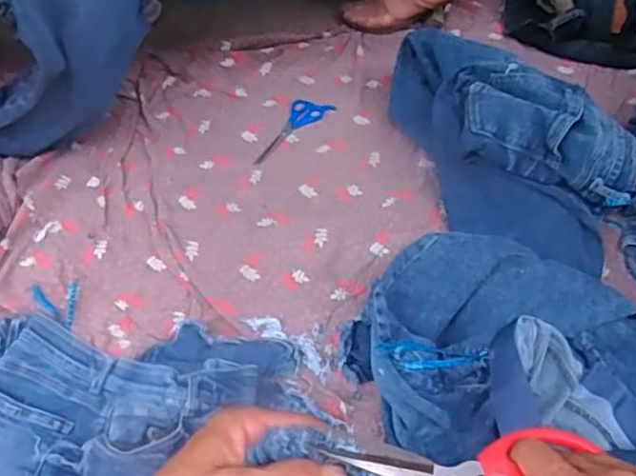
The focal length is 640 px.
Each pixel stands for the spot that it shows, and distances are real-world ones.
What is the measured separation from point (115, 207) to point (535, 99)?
617 millimetres

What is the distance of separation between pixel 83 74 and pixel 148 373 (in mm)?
436

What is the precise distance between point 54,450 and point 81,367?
118mm

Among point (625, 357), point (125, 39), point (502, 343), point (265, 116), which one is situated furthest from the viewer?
point (265, 116)

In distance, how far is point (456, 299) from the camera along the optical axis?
82.1 cm

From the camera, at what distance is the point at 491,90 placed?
84.7 centimetres

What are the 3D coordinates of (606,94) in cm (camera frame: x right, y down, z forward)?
(45.5, -22.6, 100.6)

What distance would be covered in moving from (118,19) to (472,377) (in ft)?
2.244

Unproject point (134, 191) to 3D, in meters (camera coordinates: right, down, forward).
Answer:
(-0.281, -0.071, 0.976)

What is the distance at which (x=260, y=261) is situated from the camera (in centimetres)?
91.0

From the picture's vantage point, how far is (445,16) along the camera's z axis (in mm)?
1139

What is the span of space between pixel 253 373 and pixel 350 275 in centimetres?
19.2

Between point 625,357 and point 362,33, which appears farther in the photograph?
point 362,33

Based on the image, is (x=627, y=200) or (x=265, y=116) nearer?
(x=627, y=200)

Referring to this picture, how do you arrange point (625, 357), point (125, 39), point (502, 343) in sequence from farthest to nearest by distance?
point (125, 39) > point (625, 357) > point (502, 343)

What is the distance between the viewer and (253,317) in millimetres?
904

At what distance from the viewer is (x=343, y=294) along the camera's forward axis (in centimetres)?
90.1

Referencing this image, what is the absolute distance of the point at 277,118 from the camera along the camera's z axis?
104.1 centimetres

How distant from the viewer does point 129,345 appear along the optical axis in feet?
3.010

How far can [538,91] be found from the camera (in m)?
0.838

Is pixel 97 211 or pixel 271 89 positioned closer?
pixel 97 211

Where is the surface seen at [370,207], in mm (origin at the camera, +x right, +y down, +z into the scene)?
(76, -45, 926)

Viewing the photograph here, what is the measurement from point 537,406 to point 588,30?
619mm
